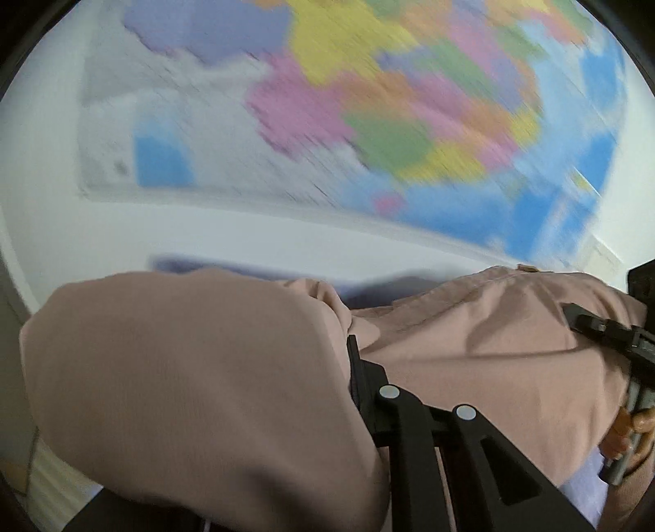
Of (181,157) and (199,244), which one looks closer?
(181,157)

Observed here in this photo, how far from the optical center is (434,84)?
0.191 m

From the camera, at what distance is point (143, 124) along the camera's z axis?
215mm

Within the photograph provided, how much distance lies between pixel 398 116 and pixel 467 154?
3.77 inches

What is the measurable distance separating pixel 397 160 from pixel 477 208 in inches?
5.08

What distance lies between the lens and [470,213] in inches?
11.31

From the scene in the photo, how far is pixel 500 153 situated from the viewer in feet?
0.754

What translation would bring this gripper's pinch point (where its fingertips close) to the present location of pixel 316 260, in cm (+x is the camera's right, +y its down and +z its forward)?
(-1.5, -6.3, 21.6)

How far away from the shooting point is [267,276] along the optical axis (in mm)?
363

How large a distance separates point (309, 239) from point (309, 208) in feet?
0.143

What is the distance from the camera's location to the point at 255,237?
0.326 meters

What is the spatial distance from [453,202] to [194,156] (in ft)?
1.082

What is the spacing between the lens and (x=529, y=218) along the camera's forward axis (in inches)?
10.95

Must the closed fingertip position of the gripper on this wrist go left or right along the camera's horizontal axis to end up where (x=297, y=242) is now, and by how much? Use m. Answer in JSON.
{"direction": "left", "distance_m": 0.040}

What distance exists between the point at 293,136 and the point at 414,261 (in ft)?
0.752

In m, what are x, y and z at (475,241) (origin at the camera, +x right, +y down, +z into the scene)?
(0.212, -0.057, 0.313)

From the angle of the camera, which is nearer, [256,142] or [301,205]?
[256,142]

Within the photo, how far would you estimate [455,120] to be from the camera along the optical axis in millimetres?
215

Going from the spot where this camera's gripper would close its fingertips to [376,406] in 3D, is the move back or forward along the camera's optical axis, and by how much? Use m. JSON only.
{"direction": "back", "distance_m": 0.056}

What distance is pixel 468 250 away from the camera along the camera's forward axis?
0.323 meters

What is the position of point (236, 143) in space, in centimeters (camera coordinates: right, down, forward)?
(-10.5, -15.8, 24.6)

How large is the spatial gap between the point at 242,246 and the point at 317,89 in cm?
22.4

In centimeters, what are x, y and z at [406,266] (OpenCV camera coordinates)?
(11.1, -2.1, 34.6)

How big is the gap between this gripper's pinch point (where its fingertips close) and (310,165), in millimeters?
213
